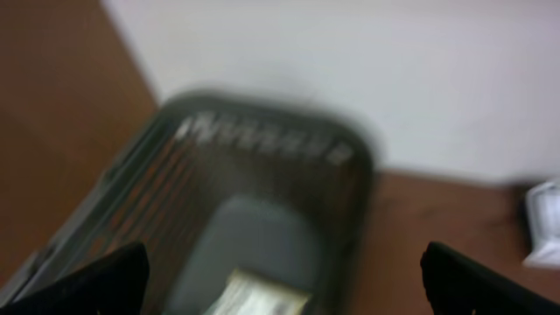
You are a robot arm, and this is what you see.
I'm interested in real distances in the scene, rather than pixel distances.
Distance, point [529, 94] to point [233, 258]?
approx. 52.4 centimeters
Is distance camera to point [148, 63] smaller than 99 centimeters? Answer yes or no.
yes
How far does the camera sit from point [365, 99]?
approx. 49.1 centimeters
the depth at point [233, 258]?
approx. 50.0 centimeters
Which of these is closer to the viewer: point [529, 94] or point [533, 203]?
point [529, 94]
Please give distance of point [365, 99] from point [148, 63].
approx. 42.5 centimeters
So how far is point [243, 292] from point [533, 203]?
approx. 52.0 centimeters
